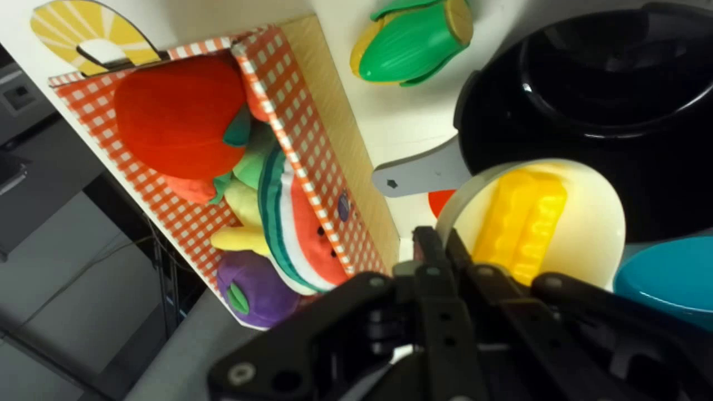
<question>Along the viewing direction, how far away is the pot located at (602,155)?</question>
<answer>235 millimetres</answer>
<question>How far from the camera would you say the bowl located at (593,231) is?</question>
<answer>174 millimetres</answer>
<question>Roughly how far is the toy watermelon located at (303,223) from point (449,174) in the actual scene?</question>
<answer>106 millimetres</answer>
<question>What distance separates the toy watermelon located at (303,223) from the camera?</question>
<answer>280 millimetres</answer>
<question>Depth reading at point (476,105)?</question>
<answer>204 millimetres</answer>
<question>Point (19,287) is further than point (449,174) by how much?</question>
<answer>1713 millimetres</answer>
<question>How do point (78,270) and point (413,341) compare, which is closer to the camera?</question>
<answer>point (413,341)</answer>
